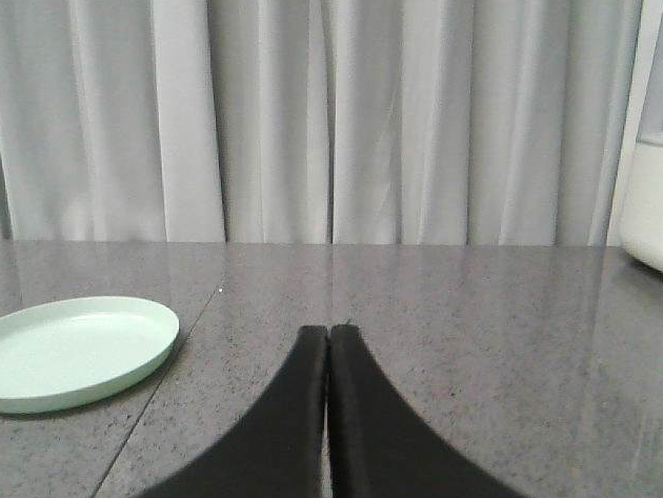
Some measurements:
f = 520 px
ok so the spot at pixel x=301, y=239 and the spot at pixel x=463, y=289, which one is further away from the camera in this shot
the spot at pixel x=301, y=239
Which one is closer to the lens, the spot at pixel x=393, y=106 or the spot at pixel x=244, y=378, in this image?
the spot at pixel x=244, y=378
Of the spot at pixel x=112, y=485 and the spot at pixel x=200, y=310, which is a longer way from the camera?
the spot at pixel x=200, y=310
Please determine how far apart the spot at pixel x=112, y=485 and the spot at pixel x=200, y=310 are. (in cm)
25.5 centimetres
